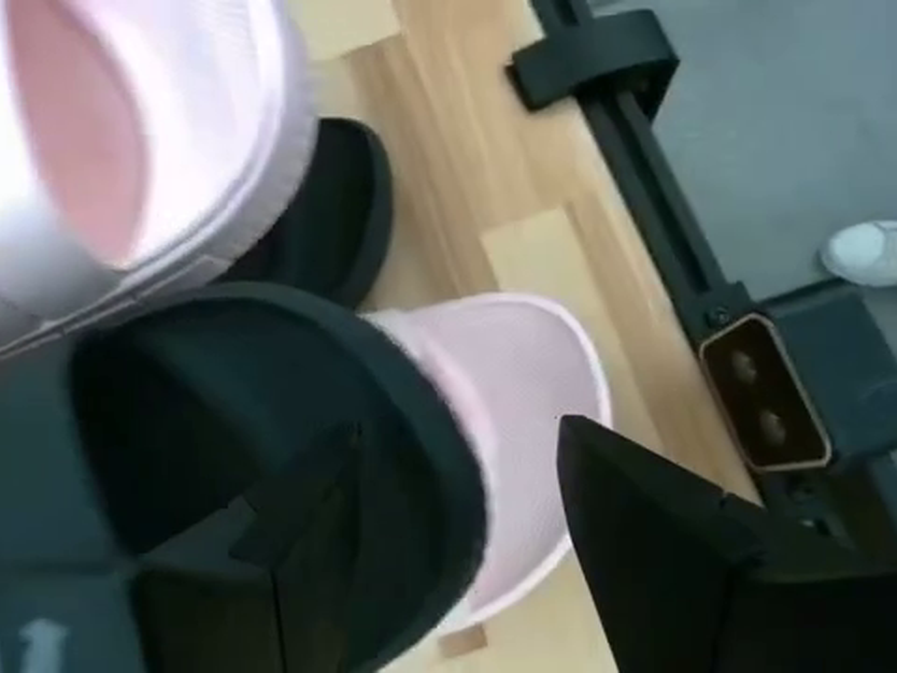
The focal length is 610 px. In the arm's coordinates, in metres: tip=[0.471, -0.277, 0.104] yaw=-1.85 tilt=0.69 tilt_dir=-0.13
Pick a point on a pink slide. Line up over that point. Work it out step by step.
Pink slide: at (60, 141)
Spot straight below the gripper: (467, 448)
Offset right in the picture ~ -0.086 m
Offset up in the picture ~ 0.068 m
Picture right, in the arm's axes = (cos(yaw), sin(yaw)) = (cos(-1.85), sin(-1.85)) = (-0.276, -0.961)
Picture up, in the arm's axes = (-sin(yaw), cos(yaw)) = (0.961, -0.276)
Move = offset right * picture right + offset up * picture up = -0.086 * (-0.276, -0.961) + 0.068 * (0.961, -0.276) = (0.089, 0.064) m
New position = tip + move = (0.471, -0.277) + (0.089, 0.064) = (0.560, -0.213) m
Distance to move = sqrt(0.089**2 + 0.064**2) = 0.110 m
Lined up to begin with (within 0.02 m)? 0.110 >= 0.02, so no
